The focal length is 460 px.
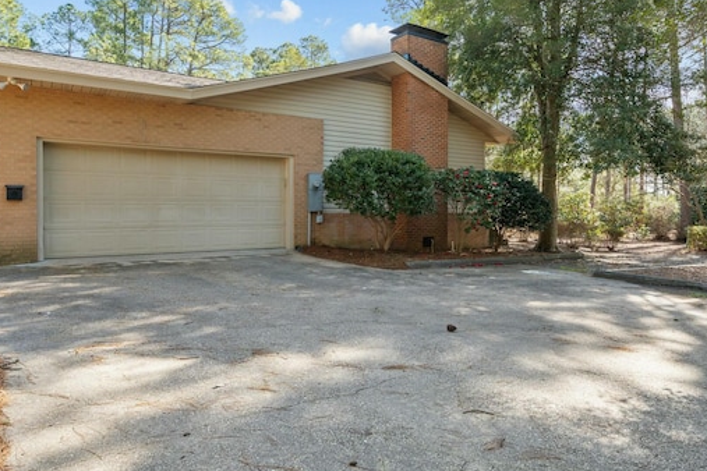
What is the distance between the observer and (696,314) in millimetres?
5632

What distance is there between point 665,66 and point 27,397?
43.8 feet

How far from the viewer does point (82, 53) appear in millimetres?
26643

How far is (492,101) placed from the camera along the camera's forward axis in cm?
1293

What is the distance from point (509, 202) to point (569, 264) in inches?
77.4

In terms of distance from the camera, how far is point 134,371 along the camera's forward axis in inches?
129

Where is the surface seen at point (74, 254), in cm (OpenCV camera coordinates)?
(-525, 34, 874)

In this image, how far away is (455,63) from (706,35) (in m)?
6.13

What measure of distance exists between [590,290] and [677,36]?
5.35 meters

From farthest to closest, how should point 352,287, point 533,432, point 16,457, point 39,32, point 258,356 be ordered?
1. point 39,32
2. point 352,287
3. point 258,356
4. point 533,432
5. point 16,457

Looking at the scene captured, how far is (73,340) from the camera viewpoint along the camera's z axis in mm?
3950

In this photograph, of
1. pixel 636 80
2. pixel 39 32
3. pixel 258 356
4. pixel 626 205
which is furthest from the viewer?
pixel 39 32

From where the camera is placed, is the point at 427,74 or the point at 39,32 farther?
the point at 39,32

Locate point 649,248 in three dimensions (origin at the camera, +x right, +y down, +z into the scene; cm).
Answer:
(953, 41, 1470)

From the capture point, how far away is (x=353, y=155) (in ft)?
32.2

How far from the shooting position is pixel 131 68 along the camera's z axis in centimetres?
1022

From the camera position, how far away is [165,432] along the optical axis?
241 centimetres

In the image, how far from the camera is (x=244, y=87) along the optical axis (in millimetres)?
9310

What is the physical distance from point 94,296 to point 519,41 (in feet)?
34.8

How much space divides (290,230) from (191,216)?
2202mm

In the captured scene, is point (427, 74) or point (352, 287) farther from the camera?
point (427, 74)

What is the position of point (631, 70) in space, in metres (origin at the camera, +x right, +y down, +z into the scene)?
(6.59, -3.93, 10.64)

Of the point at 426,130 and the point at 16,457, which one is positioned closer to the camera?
the point at 16,457
